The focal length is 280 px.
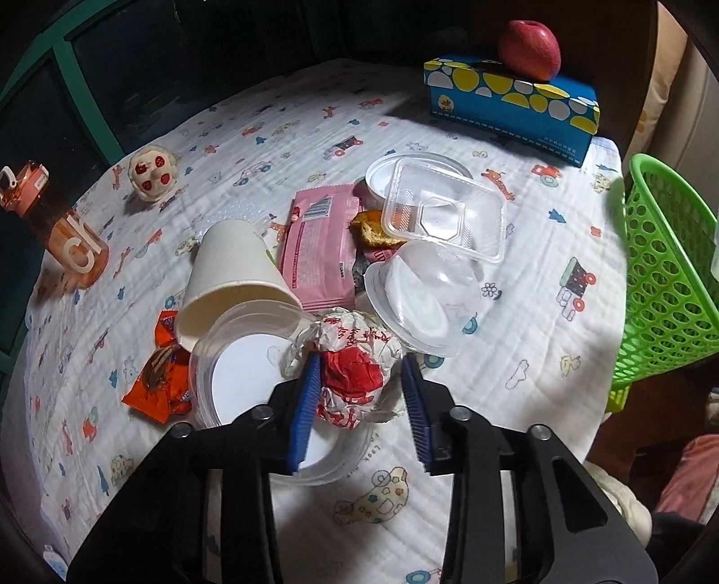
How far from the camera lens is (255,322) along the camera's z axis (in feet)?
0.410

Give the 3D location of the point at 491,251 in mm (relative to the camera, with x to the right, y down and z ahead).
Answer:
(98, -30, 193)

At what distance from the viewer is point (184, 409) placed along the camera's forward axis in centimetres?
14.5

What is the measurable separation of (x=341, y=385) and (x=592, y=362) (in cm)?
16.6

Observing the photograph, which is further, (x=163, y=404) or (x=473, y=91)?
(x=473, y=91)

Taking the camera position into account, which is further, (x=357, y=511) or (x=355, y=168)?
(x=355, y=168)

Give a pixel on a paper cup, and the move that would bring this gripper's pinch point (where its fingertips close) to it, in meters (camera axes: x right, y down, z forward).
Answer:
(228, 278), offset (-0.068, -0.041, 0.001)

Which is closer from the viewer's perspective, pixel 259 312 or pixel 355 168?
pixel 259 312

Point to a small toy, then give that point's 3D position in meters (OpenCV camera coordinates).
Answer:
[149, 176], at (-0.296, -0.159, 0.278)

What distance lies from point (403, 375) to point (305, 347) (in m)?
0.045

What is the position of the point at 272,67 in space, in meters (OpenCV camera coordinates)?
(-0.226, -0.565, 0.506)

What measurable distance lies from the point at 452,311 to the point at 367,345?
8.2cm

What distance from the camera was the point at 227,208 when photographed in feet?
0.887

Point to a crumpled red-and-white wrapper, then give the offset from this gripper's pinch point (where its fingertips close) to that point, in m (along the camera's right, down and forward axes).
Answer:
(350, 368), offset (-0.004, -0.004, -0.023)

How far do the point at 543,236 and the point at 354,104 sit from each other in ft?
1.154

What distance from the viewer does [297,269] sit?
18.9 centimetres

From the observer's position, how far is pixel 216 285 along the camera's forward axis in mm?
126

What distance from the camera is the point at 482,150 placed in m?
0.266

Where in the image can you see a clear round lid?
(237, 386)

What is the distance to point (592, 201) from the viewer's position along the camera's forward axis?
0.663 feet

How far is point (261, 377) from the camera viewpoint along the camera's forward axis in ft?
0.373

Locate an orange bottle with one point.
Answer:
(59, 228)
